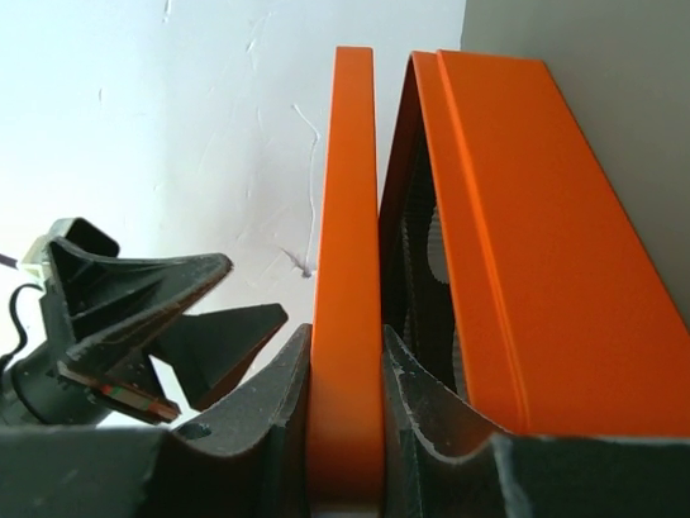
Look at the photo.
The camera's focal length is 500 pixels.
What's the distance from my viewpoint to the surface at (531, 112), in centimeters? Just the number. 19.1
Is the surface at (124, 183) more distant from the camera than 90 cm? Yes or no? no
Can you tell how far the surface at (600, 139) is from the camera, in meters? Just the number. 0.171
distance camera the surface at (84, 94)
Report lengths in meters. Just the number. 0.456
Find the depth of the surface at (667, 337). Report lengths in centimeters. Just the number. 11.8
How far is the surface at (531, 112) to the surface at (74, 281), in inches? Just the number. 9.6
